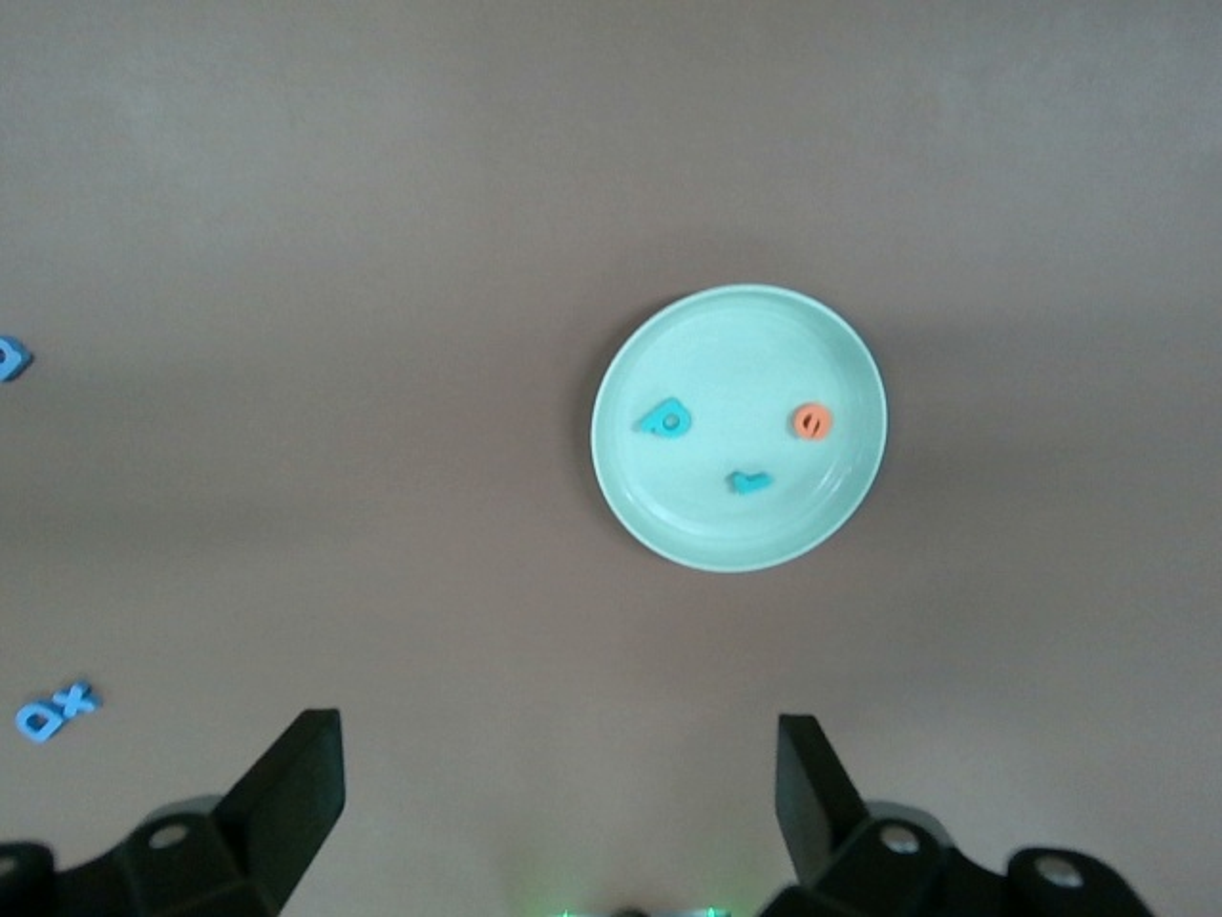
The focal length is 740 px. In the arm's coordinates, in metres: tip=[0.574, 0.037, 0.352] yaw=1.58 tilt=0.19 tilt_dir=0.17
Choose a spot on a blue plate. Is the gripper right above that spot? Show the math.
Blue plate: at (732, 478)
Going straight down, the gripper lands at: (577, 391)
Gap right in the image ≈ 0.108 m
Gap up in the image ≈ -0.064 m
Image right, in the arm's axes = (cos(yaw), sin(yaw)) = (cos(1.58), sin(1.58)) = (-0.009, 1.000)
Image up, in the arm's axes = (-sin(yaw), cos(yaw)) = (-1.000, -0.009)
Move = gap right × image right + gap up × image up = 0.108 × (-0.009, 1.000) + (-0.064) × (-1.000, -0.009) = (0.063, 0.109) m
Target = tip + move = (0.574, 0.037) + (0.063, 0.109) = (0.637, 0.146) m
Distance to move = √(0.063² + 0.109²) = 0.126 m
Lined up (within 0.02 m)? 0.126 ≥ 0.02, so no
